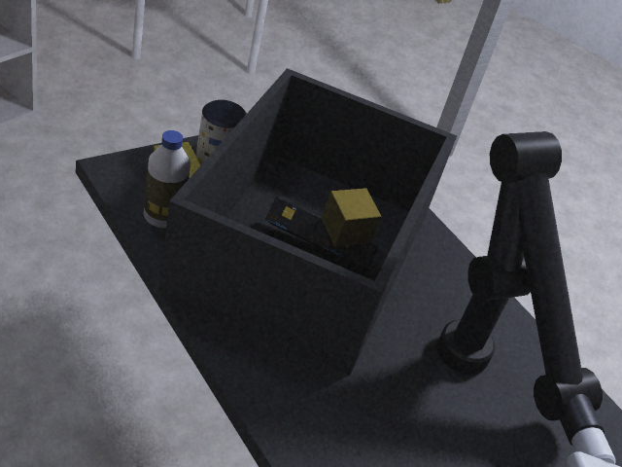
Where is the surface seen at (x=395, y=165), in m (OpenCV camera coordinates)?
(0.140, -0.113, 1.431)

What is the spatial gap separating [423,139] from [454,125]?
4.313ft

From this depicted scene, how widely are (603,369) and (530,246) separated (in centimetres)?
126.4

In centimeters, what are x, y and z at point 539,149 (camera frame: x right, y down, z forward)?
(28.0, -10.3, 105.1)

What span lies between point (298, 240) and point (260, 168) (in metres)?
0.17

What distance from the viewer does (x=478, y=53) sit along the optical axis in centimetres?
248.9

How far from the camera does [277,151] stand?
4.936 ft

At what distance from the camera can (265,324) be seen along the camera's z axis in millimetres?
1192

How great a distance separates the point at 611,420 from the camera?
4.020 ft

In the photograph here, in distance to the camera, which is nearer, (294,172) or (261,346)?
(261,346)

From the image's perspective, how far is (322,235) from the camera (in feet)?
4.18

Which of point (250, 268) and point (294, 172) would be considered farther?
point (294, 172)

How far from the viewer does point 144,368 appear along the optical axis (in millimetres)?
1923

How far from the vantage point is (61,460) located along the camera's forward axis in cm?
171.9

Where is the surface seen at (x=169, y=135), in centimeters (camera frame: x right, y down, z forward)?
(-20.5, -14.2, 124.7)

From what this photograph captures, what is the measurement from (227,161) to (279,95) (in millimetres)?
188

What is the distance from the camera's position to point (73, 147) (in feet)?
7.96

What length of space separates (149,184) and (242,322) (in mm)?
258

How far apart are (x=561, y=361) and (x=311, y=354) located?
33.4cm

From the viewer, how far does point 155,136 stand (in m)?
2.54
